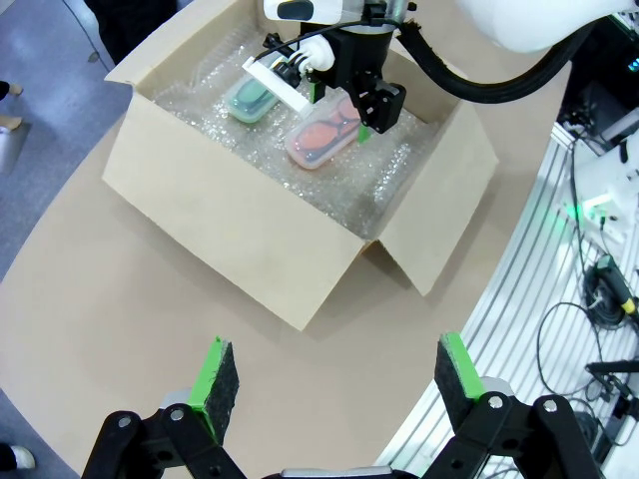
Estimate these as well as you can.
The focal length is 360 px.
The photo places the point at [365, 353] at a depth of 44.4 cm.
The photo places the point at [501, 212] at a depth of 51.1 cm.
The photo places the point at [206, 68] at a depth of 48.6 cm.
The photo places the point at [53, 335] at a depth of 40.2 cm.
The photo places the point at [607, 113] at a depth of 171.8 cm.
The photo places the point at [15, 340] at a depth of 39.0 cm.
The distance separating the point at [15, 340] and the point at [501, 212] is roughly 77.1 cm.
